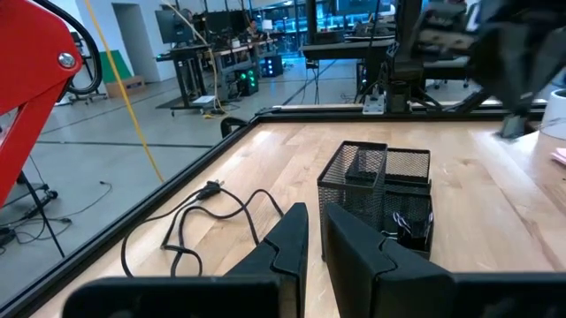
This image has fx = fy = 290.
Prompt: Depth to point (287, 49), please.
[a] 4.81 metres [b] 39.39 metres [c] 9.70 metres [d] 19.55 metres
Response: [a]

Prompt: What's the z-distance of point (125, 63) from the camera?
[a] 1.34 metres [b] 5.18 metres [c] 2.64 metres [d] 10.17 metres
Response: [b]

Prompt: point (71, 125) vs point (198, 133), which is further away
[a] point (71, 125) [b] point (198, 133)
Response: [a]

Prompt: distance point (287, 49) and point (71, 125)
[a] 6.94 metres [b] 3.57 metres
Response: [b]

